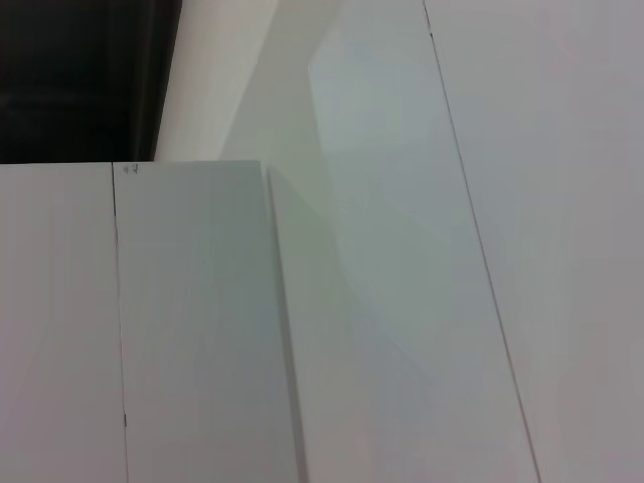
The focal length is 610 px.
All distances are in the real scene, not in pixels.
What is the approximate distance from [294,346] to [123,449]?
421 mm

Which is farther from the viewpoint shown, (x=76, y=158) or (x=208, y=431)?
(x=76, y=158)

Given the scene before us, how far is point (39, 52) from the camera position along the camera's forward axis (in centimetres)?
351.8

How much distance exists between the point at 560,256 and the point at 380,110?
15.47 inches

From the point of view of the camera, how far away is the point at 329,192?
3.540 ft

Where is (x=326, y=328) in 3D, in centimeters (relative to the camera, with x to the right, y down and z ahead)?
(-0.5, 16.0, 114.8)

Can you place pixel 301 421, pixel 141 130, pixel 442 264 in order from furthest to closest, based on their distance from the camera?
pixel 141 130 > pixel 301 421 > pixel 442 264

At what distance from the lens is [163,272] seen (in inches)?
56.43

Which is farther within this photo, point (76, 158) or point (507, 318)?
point (76, 158)

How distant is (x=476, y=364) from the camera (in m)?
0.698

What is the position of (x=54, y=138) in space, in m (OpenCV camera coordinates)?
(-1.820, -0.702, 4.085)

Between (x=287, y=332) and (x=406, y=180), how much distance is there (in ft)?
2.248

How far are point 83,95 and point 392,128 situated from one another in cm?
342.1

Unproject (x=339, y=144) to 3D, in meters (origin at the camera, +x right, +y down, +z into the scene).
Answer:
(0.018, -0.166, 1.014)

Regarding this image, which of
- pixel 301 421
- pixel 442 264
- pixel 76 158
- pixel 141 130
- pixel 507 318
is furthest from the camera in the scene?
pixel 76 158

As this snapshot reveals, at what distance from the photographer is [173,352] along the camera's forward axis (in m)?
1.381

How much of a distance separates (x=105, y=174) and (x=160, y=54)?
1374 mm

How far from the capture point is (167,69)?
2.780 metres

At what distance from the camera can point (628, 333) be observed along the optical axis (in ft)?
1.676

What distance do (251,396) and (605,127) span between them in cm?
103.9

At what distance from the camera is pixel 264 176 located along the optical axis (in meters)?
1.516

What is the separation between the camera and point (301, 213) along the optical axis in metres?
1.264
